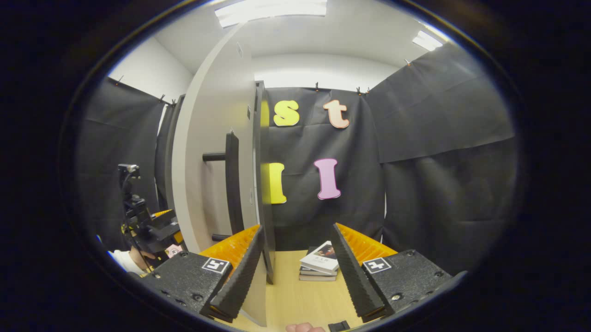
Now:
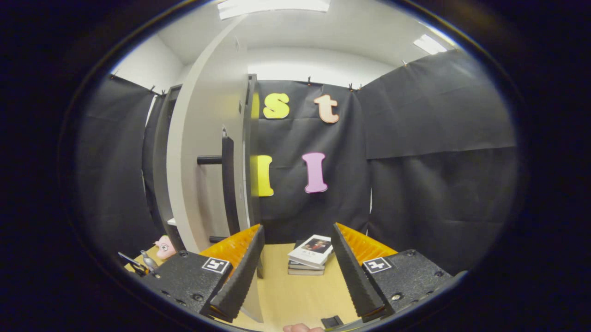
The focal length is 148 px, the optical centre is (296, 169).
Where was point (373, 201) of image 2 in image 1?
[388, 205]
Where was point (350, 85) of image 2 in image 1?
[358, 89]
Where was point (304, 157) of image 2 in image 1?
[316, 163]
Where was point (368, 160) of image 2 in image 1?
[381, 164]
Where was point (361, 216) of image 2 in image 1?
[376, 222]
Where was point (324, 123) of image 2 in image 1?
[334, 128]
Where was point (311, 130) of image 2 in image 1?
[322, 136]
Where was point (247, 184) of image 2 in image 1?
[258, 190]
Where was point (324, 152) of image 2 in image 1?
[336, 158]
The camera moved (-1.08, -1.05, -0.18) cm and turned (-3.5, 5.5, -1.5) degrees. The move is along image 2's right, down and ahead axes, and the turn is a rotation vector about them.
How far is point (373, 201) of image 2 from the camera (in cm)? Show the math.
Match in image 1: (388, 205)
Lens distortion: too large to triangulate
Depth ≈ 93.4 cm
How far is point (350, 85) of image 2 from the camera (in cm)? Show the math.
Match in image 1: (358, 89)
Lens distortion: too large to triangulate
Depth ≈ 100.3 cm
